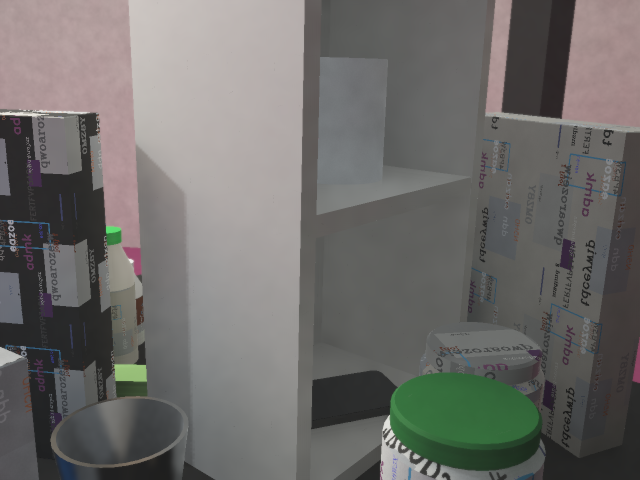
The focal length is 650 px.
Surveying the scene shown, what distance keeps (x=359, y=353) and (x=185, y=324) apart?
26.1cm

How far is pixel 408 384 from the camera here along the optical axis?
36.9 centimetres

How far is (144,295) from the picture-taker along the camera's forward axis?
1.745 feet

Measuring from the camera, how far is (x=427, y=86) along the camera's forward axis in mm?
598

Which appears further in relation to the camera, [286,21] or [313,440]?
[313,440]

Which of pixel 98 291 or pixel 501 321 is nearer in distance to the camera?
pixel 98 291

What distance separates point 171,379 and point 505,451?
30.3 cm

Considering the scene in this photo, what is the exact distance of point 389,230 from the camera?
2.148ft

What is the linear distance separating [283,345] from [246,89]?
0.561 ft

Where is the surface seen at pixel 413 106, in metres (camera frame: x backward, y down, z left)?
(-0.611, -0.126, -0.088)

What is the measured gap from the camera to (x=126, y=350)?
0.70 metres

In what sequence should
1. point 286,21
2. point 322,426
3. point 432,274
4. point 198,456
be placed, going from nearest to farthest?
1. point 286,21
2. point 198,456
3. point 322,426
4. point 432,274

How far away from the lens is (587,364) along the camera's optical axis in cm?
53.9

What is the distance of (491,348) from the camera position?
451 millimetres

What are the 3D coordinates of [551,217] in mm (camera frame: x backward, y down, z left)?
(-561, -19, -200)

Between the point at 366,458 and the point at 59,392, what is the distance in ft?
0.83

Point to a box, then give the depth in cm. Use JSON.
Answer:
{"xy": [564, 263], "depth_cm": 55.2}

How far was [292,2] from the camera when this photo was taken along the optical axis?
1.246ft
